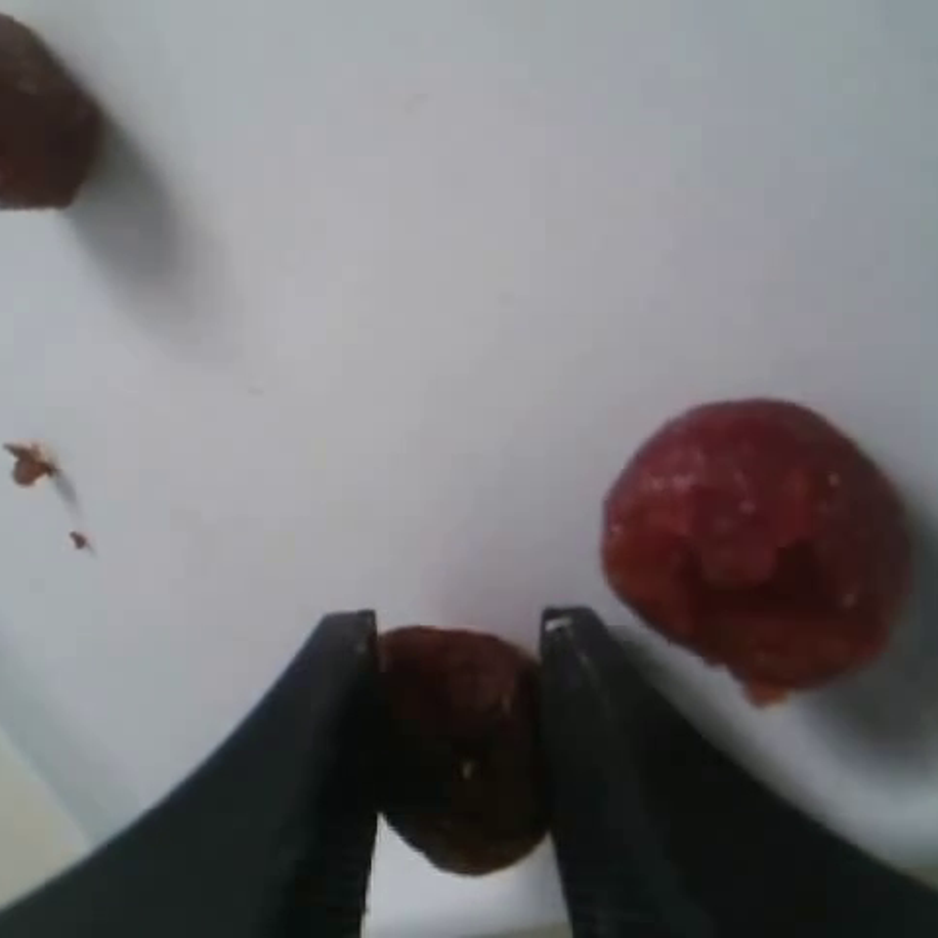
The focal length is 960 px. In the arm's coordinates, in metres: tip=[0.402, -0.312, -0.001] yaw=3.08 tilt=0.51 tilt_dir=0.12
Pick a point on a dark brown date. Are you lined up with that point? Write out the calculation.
Dark brown date: pixel (456, 745)
Going straight down, the gripper lands at: (462, 681)
Offset right in the picture: about 0.006 m
Offset up in the picture: about 0.003 m
Picture right, in the arm's axes = (cos(yaw), sin(yaw)) = (cos(3.08), sin(3.08)) = (-0.998, 0.062)
Picture up, in the arm's axes = (-sin(yaw), cos(yaw)) = (-0.062, -0.998)
Move = offset right * picture right + offset up * picture up = 0.006 * (-0.998, 0.062) + 0.003 * (-0.062, -0.998) = (-0.006, -0.003) m
New position = tip + move = (0.402, -0.312) + (-0.006, -0.003) = (0.396, -0.315) m
Length of the move = sqrt((-0.006)^2 + (-0.003)^2) = 0.007 m
Lined up (within 0.02 m)? 0.007 < 0.02, so yes
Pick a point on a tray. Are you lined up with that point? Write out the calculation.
Tray: pixel (471, 235)
Going straight down, the gripper lands at: (462, 681)
Offset right in the picture: about -0.007 m
Offset up in the picture: about 0.053 m
Picture right, in the arm's axes = (cos(yaw), sin(yaw)) = (cos(3.08), sin(3.08)) = (-0.998, 0.062)
Picture up, in the arm's axes = (-sin(yaw), cos(yaw)) = (-0.062, -0.998)
Move = offset right * picture right + offset up * picture up = -0.007 * (-0.998, 0.062) + 0.053 * (-0.062, -0.998) = (0.004, -0.053) m
New position = tip + move = (0.402, -0.312) + (0.004, -0.053) = (0.406, -0.365) m
Length of the move = sqrt(0.004^2 + (-0.053)^2) = 0.053 m
Lined up (within 0.02 m)? 0.053 >= 0.02, so no
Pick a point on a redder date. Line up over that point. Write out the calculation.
Redder date: pixel (755, 538)
Going straight down, the gripper lands at: (462, 681)
Offset right in the picture: about 0.033 m
Offset up in the picture: about 0.035 m
Picture right, in the arm's axes = (cos(yaw), sin(yaw)) = (cos(3.08), sin(3.08)) = (-0.998, 0.062)
Picture up, in the arm's axes = (-sin(yaw), cos(yaw)) = (-0.062, -0.998)
Move = offset right * picture right + offset up * picture up = 0.033 * (-0.998, 0.062) + 0.035 * (-0.062, -0.998) = (-0.035, -0.033) m
New position = tip + move = (0.402, -0.312) + (-0.035, -0.033) = (0.367, -0.345) m
Length of the move = sqrt((-0.035)^2 + (-0.033)^2) = 0.048 m
Lined up before moving (within 0.02 m)? 0.048 >= 0.02, so no
